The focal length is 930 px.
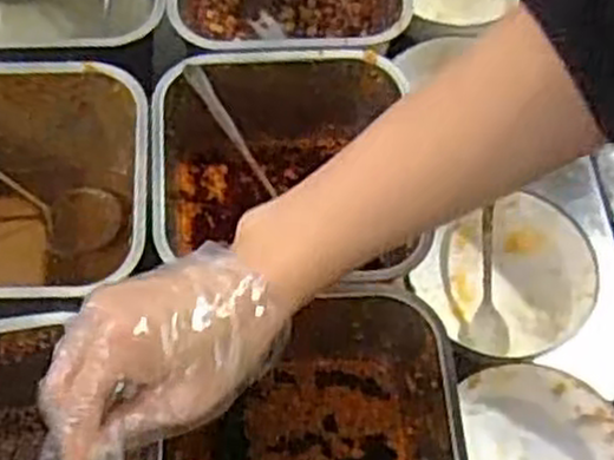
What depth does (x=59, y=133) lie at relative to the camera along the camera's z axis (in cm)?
60.7

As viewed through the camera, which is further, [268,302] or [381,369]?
[381,369]

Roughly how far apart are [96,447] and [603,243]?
1.263ft

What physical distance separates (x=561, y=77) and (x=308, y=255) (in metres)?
0.135

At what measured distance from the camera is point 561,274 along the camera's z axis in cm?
60.8

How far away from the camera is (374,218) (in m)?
0.434

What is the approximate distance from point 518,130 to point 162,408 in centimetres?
20.5

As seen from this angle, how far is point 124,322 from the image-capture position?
399 mm

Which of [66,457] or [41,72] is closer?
[66,457]

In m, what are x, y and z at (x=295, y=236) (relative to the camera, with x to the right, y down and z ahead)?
(-0.006, 0.003, 0.432)

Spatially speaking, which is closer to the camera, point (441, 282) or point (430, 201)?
point (430, 201)

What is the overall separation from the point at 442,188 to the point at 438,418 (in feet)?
0.448

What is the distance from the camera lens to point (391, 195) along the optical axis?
43.4 cm

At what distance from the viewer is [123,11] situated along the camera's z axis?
75.0 centimetres

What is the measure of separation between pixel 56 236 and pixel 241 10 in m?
0.252

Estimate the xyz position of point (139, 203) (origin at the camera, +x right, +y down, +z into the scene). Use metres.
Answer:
(-0.094, -0.015, 0.514)

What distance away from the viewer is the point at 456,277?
63.1 cm

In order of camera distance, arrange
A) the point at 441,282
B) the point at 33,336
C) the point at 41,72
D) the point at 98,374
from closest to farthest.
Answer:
the point at 98,374
the point at 33,336
the point at 41,72
the point at 441,282

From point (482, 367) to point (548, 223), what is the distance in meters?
0.120

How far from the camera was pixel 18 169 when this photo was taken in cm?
63.0

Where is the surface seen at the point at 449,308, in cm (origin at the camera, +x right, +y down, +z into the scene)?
(9.2, 5.1, 61.5)

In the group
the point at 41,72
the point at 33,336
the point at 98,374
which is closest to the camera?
the point at 98,374

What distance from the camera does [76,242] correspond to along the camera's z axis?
2.018 ft
